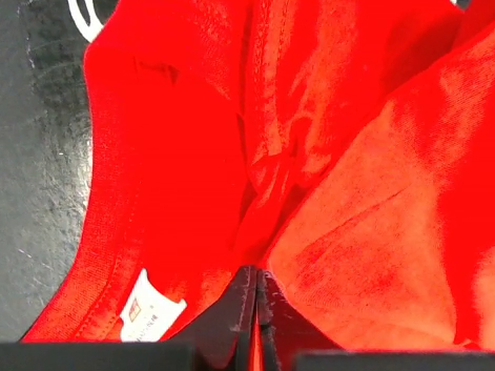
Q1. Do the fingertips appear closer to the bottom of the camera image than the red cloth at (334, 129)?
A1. Yes.

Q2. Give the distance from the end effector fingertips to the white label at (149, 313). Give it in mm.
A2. 45 millimetres.

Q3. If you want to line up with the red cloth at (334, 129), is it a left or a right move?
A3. Right, as far as I can tell.

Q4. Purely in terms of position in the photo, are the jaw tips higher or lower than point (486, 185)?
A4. In the photo, the jaw tips appear lower than point (486, 185).

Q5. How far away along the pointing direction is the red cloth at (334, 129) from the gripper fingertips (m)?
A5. Close to 0.040 metres.

